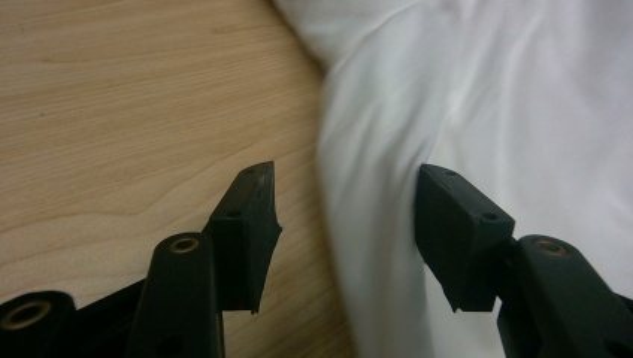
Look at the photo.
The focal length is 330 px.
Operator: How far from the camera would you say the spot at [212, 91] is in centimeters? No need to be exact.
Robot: 17
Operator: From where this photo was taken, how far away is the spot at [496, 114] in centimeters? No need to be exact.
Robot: 17
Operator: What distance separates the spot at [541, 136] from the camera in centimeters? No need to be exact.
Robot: 17
